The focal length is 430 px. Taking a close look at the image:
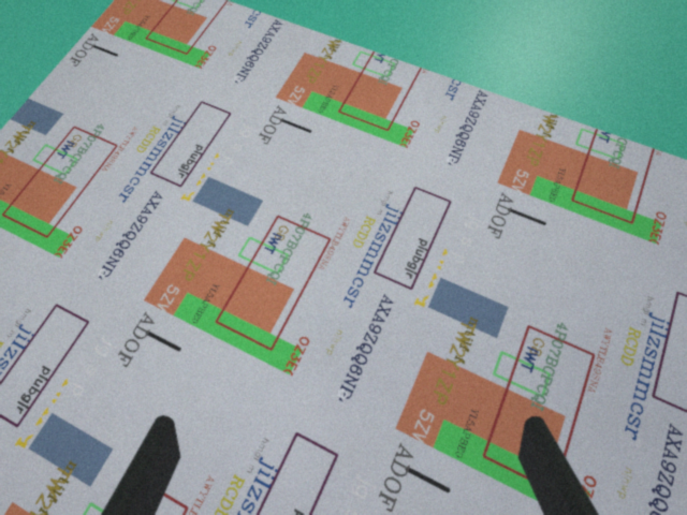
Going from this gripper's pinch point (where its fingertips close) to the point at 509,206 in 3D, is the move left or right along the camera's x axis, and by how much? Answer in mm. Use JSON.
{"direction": "right", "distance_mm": 56}

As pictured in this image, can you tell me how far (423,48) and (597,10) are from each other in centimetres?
7.5

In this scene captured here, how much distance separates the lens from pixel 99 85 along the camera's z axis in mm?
174

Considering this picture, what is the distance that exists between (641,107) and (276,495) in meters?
0.184

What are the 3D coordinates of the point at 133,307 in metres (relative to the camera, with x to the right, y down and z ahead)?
(-0.069, 0.016, 0.142)

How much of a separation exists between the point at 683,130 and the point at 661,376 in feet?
0.301

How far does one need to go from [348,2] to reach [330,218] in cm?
10.2

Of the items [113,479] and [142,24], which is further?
[142,24]

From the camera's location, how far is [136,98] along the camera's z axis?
17.1 cm

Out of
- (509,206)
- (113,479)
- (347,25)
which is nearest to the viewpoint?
(113,479)

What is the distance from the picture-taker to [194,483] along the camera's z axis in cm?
12.4

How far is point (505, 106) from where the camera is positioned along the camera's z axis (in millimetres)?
165

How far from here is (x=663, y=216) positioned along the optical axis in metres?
0.147

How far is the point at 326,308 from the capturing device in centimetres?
14.0

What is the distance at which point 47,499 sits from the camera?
0.124m

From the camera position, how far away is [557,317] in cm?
13.7

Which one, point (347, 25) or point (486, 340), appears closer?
point (486, 340)

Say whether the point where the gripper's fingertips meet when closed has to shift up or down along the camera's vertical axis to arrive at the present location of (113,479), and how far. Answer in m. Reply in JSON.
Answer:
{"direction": "down", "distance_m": 0.025}

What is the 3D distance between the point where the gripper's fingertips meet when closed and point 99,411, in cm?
8.4

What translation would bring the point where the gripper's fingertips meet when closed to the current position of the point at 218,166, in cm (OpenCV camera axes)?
(-4.7, -7.2, 6.6)

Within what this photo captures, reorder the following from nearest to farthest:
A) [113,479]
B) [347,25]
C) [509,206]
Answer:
1. [113,479]
2. [509,206]
3. [347,25]

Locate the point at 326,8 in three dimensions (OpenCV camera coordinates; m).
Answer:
(-0.007, -0.106, 0.185)

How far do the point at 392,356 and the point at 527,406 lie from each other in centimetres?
4.2

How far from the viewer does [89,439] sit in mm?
129

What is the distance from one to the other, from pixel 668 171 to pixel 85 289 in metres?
0.205

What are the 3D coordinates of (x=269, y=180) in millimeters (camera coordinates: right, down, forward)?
(-27, -28, 157)
